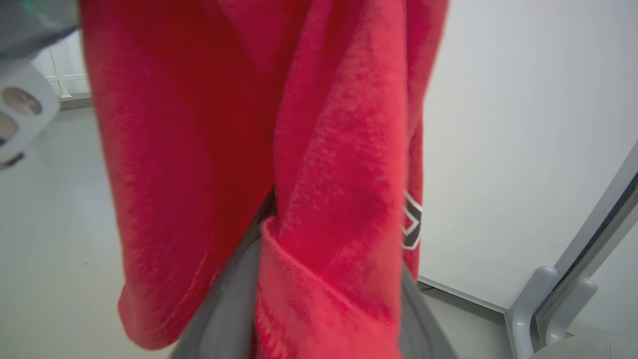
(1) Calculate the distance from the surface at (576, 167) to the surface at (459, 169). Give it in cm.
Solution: 20.3
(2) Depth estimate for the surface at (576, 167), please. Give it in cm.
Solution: 44.2
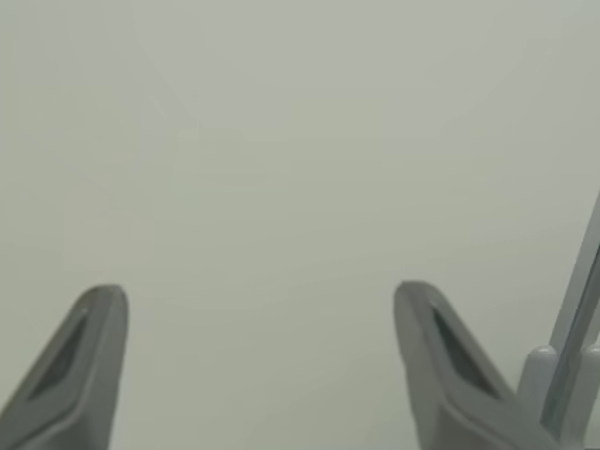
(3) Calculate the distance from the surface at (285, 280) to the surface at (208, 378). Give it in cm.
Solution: 14.2
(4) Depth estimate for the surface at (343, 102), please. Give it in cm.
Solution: 68.5
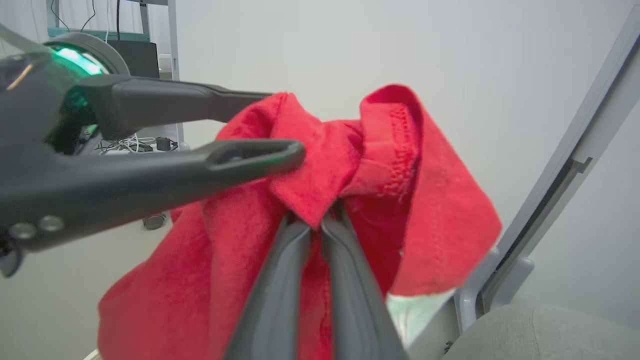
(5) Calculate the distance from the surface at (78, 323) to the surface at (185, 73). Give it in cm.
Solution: 68.2
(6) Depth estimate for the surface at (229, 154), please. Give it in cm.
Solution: 6.9
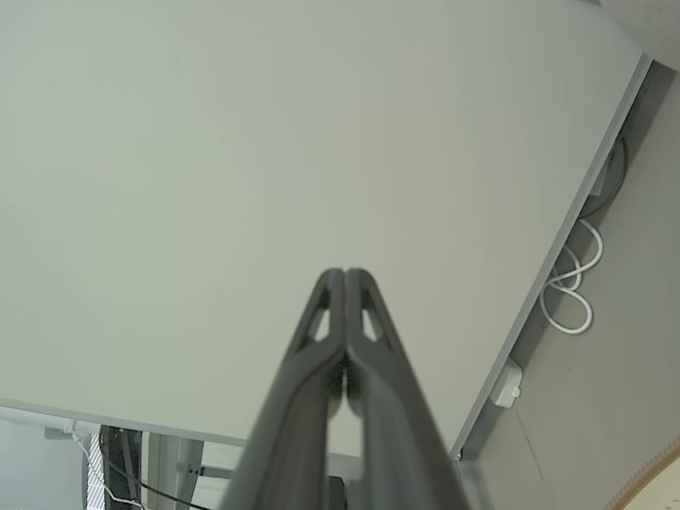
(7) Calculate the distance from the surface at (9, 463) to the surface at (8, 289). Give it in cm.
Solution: 66.7
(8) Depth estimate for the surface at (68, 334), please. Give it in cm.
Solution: 84.1
